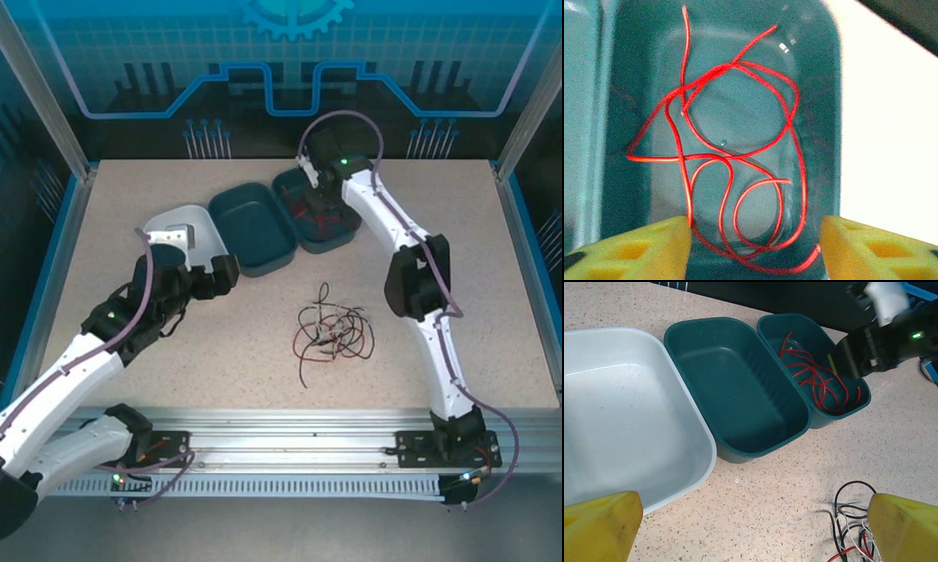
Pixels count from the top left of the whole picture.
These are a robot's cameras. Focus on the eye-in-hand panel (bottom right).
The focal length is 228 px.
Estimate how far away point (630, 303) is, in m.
0.425
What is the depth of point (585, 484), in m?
0.259
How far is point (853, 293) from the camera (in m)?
0.299
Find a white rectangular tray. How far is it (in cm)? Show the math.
Location: (616, 415)
Edge pixels: (640, 330), (640, 496)
Apparent size = 496 - 330 = 166 px
Actual size: about 22.4 cm
Distance from the camera = focal length * actual size / apparent size = 228 * 22.4 / 166 = 30.8 cm
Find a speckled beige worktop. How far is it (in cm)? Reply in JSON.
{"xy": [768, 486], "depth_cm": 34.0}
